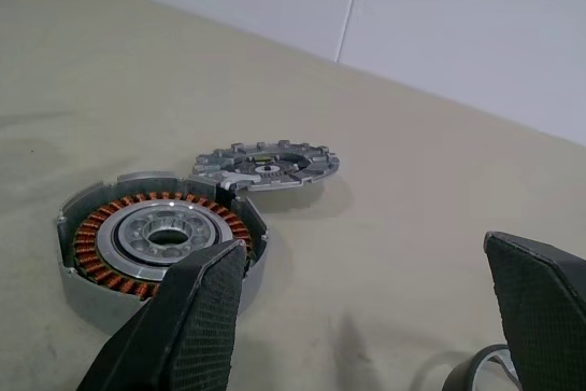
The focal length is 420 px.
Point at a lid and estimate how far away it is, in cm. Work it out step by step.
Location: (261, 166)
Edges: (192, 171), (337, 160)
Apparent size = √((337 - 192)² + (171 - 160)²) = 145 px
Physical size ≈ 8.7 cm
Depth = focal length · physical size / apparent size = 420 · 8.7 / 145 = 25.2 cm
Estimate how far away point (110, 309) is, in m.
0.15
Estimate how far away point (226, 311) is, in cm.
8.8
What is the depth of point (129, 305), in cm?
14.8
